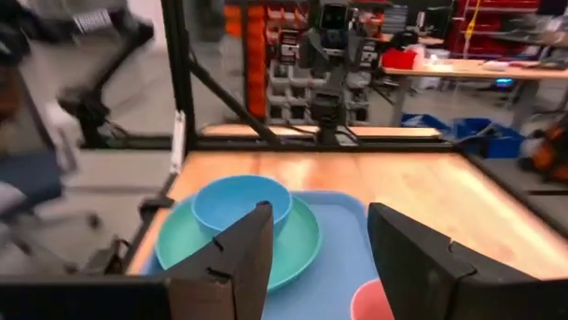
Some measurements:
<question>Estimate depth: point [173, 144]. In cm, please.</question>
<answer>Around 71.4cm</answer>
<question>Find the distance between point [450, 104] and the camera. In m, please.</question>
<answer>Around 3.851m</answer>
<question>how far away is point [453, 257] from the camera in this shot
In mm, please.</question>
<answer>Around 64mm</answer>
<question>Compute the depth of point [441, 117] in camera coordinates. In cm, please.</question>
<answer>Around 337.5cm</answer>
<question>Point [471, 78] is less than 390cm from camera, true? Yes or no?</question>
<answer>Yes</answer>
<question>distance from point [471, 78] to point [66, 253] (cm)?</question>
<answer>Around 290.3cm</answer>
